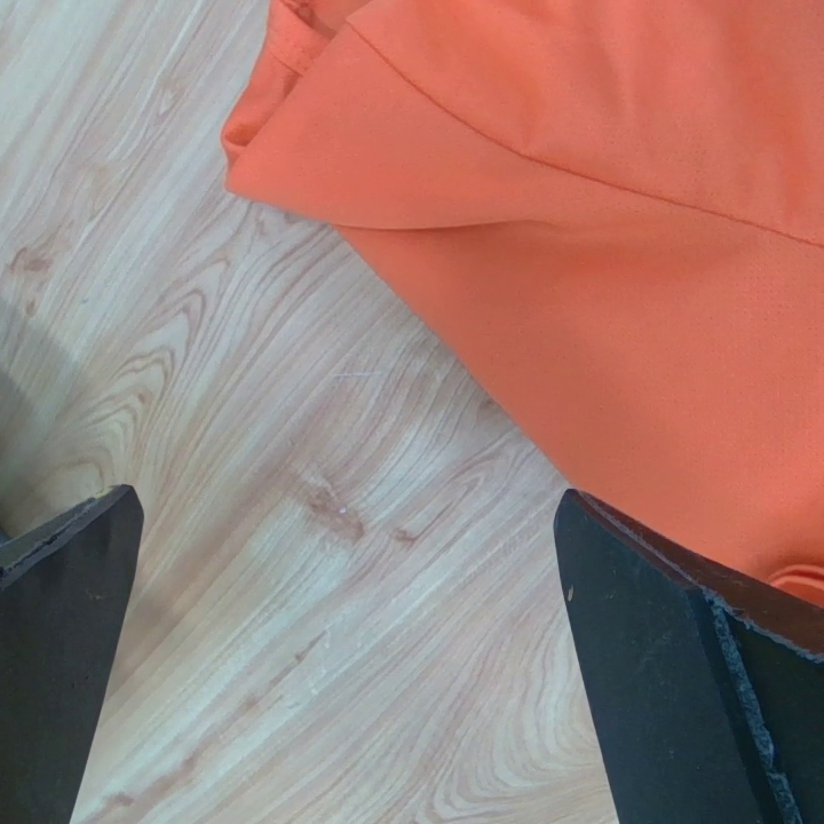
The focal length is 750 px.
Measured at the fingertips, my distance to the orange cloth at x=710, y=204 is 0.141 meters.
